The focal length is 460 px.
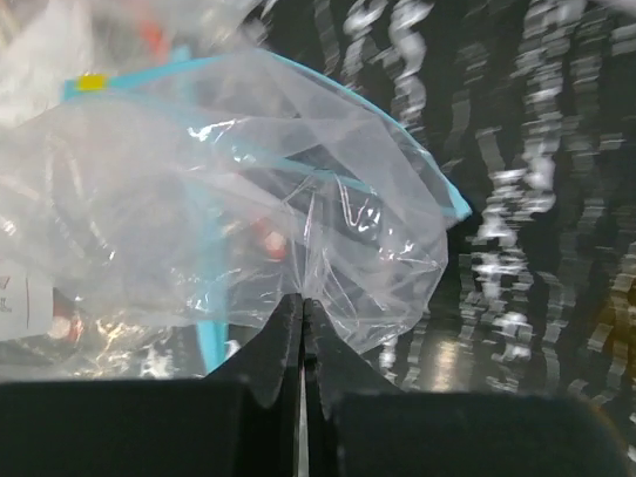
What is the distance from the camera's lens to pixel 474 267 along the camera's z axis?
397mm

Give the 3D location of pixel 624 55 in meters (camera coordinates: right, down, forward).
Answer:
(0.290, -0.173, 0.437)

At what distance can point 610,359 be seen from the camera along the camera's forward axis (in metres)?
0.428

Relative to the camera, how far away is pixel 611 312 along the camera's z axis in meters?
0.429

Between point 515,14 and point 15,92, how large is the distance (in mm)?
403

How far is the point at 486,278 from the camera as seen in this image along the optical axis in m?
0.400

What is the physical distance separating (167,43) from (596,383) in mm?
467

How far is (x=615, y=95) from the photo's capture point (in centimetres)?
43.4

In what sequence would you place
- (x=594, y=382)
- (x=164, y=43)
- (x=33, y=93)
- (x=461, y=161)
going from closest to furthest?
(x=33, y=93)
(x=164, y=43)
(x=461, y=161)
(x=594, y=382)

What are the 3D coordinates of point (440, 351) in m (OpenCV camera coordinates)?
(0.104, 0.096, 0.389)

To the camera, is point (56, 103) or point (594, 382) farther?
point (594, 382)

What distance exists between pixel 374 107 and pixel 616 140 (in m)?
0.242

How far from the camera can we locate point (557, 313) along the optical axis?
416 mm

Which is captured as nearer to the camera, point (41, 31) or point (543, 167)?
point (41, 31)

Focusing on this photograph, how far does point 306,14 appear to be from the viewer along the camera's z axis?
0.368 meters

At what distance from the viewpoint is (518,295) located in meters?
0.407

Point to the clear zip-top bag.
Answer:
(227, 198)

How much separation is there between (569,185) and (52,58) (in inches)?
16.89
